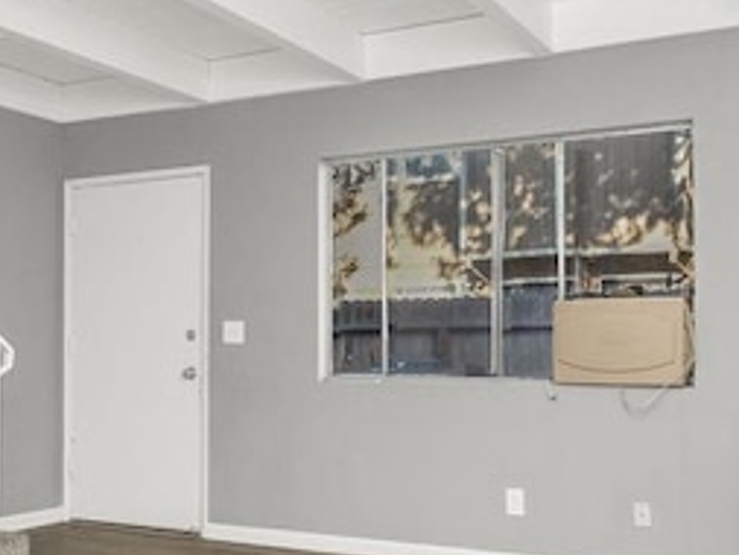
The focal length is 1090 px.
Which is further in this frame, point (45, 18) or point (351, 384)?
point (351, 384)

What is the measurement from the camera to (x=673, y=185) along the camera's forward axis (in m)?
5.19

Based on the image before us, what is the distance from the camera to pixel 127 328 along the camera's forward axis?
6.38 metres

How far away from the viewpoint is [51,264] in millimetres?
6495

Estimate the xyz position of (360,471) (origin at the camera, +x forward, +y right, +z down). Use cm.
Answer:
(567, -5, 102)

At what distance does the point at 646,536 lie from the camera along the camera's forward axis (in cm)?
504

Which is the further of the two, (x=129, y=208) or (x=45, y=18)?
(x=129, y=208)

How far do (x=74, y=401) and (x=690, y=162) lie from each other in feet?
12.3

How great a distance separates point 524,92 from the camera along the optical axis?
539 centimetres

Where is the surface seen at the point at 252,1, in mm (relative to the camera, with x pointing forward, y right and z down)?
(4665, -509, -1179)

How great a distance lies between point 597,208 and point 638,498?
1.37 m

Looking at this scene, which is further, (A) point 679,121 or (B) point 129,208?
(B) point 129,208

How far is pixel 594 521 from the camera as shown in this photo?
5148mm

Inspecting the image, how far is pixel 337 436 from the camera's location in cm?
573

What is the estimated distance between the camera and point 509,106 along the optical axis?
542 centimetres

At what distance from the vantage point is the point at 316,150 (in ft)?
19.3

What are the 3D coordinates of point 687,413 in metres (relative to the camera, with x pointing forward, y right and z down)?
(5.00, 1.40, 0.61)

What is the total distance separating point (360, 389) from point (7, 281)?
7.20ft

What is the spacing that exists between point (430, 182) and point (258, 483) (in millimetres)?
1885

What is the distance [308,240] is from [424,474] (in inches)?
54.8

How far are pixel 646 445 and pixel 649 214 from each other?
3.51 feet
